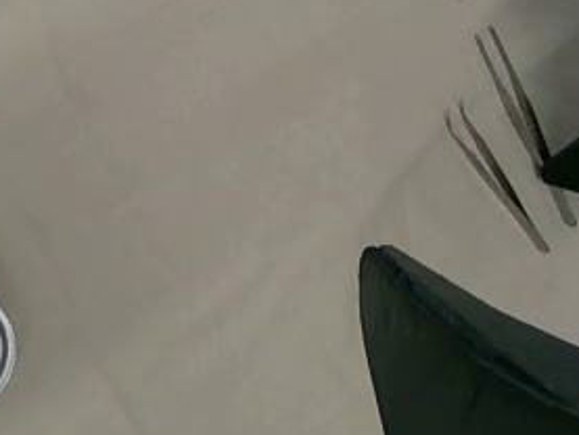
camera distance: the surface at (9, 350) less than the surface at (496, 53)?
Yep
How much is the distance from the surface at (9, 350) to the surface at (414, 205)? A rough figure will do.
25 centimetres
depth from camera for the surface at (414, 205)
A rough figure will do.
50 centimetres
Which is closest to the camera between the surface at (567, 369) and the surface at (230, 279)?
The surface at (567, 369)
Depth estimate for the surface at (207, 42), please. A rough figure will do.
44 centimetres
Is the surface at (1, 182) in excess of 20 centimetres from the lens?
Yep
